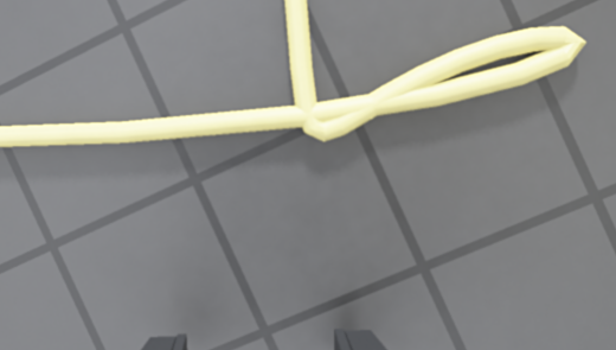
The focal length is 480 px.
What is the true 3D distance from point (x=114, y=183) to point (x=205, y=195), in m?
About 0.025m.
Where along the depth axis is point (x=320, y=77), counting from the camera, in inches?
That's 4.7in.
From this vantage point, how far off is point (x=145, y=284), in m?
Around 0.124m.
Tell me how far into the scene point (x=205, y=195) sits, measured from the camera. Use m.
It's 0.121m away.
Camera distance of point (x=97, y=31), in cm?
It's about 11.6cm away.
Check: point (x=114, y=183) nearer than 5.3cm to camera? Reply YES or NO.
NO
